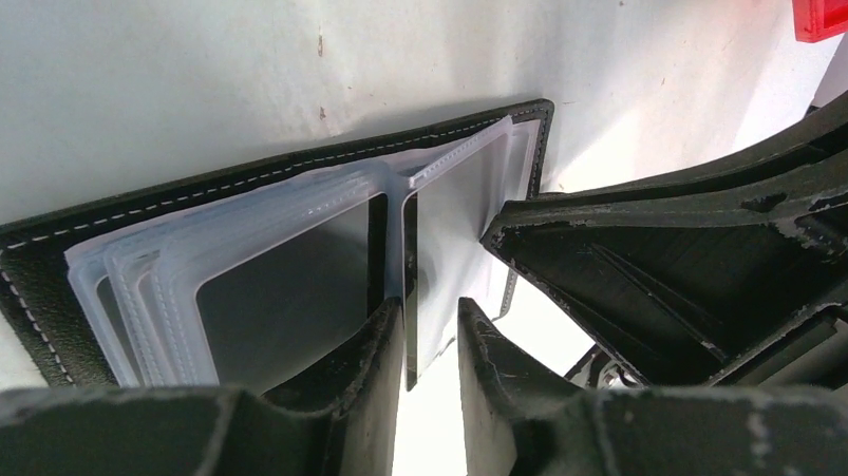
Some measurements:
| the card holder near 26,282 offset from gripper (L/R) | 7.0 cm left. |
